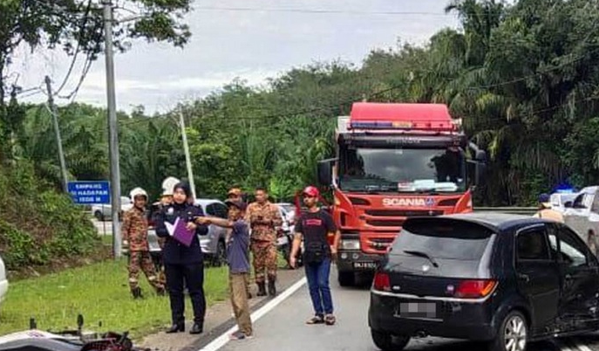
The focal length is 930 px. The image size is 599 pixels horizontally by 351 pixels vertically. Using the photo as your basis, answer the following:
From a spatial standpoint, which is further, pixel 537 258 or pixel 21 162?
pixel 21 162

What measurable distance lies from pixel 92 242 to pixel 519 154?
26.1m

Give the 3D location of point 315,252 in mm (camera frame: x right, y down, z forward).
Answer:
(210, 1037, 12477)

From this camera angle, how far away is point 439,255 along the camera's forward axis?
10.3m

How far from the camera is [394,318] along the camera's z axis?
10.2 meters

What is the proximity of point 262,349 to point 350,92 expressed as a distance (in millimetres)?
60799

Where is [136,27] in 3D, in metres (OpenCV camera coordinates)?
(-5.65, -5.12, 31.82)

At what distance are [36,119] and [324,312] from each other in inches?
1385

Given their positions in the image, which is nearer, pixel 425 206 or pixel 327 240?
pixel 327 240

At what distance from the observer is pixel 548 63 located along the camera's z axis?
47.0 m

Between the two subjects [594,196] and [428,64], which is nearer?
[594,196]

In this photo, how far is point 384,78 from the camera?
69.1m

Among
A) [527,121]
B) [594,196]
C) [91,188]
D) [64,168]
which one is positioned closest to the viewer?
[594,196]

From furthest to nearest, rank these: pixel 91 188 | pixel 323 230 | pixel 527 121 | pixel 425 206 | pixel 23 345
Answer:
pixel 527 121 > pixel 91 188 > pixel 425 206 > pixel 323 230 > pixel 23 345

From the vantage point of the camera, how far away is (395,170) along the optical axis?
1722 centimetres

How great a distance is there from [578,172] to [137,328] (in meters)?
38.8

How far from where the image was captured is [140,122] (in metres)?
69.5

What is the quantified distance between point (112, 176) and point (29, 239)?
115 inches

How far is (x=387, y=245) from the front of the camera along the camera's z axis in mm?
16686

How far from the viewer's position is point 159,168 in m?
50.4

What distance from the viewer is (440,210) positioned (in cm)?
1676

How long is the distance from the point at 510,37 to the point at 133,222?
113 ft

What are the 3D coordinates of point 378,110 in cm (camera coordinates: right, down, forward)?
(154, -127, 1813)
